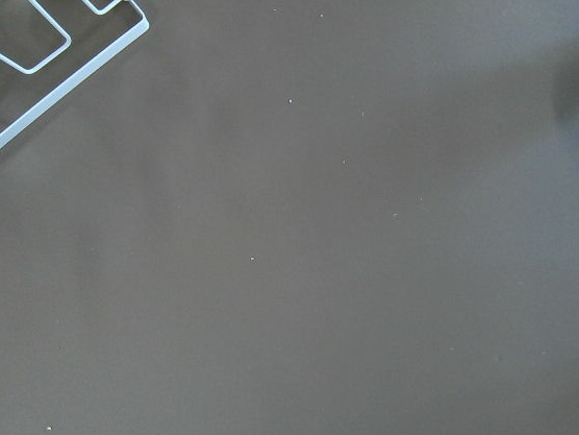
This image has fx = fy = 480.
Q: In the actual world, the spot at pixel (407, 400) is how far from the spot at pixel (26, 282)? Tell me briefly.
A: Roughly 31.0 cm in a straight line.
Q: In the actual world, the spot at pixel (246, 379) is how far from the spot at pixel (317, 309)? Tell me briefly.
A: Roughly 7.7 cm in a straight line.
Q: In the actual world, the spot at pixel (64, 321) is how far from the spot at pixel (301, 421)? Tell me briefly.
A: Roughly 19.9 cm in a straight line.
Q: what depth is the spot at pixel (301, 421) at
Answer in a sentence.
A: I'd estimate 37.3 cm.
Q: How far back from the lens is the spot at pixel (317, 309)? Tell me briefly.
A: About 38.2 cm from the camera.
